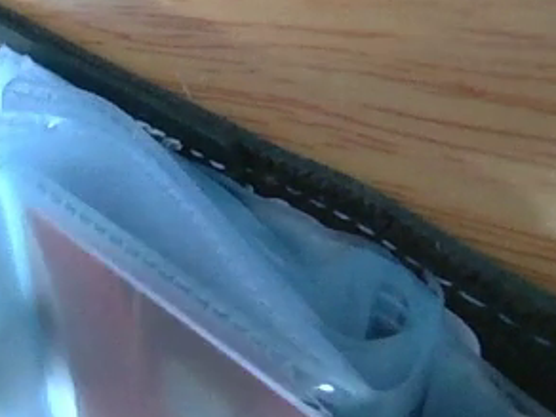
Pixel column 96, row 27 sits 4 in from the camera.
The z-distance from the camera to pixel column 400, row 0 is 2 in.
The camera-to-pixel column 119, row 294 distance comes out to 3 in.
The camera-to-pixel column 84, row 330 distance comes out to 3 in.
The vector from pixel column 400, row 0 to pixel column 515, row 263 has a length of 1 in.
